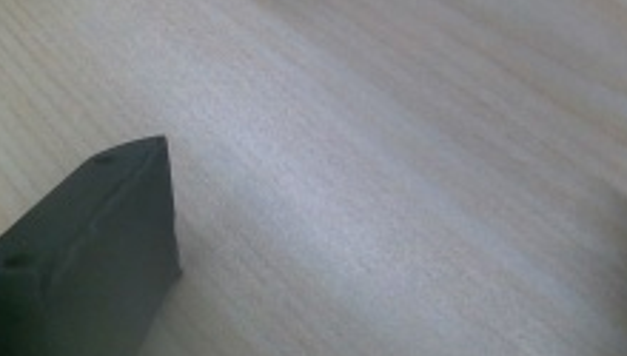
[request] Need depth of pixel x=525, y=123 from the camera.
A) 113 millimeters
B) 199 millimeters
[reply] A
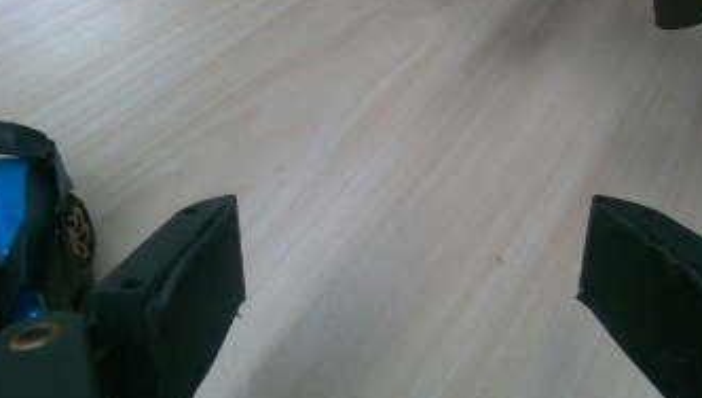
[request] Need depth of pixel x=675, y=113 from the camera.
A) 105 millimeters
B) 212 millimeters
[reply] B
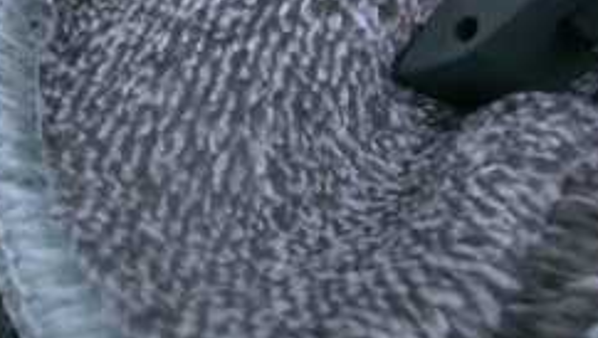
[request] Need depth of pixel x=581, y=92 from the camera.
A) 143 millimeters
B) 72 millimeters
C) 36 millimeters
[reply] B
